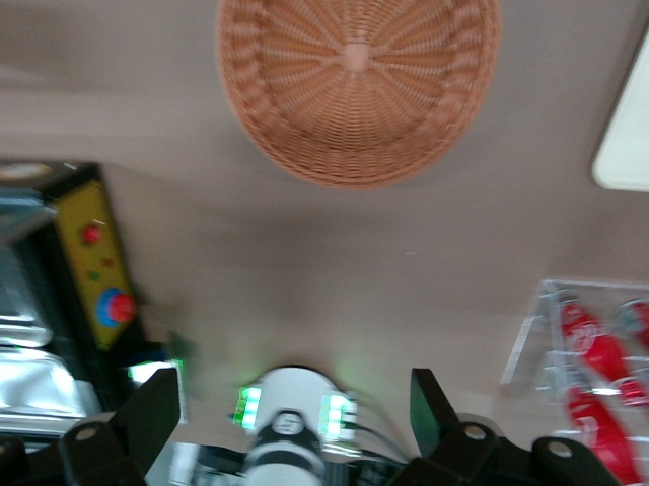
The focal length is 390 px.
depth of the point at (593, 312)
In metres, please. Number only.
0.604
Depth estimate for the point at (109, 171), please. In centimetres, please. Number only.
55.1
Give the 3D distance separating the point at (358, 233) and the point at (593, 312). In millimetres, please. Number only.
388
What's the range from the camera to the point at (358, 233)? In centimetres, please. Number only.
57.1
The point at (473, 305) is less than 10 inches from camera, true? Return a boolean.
False
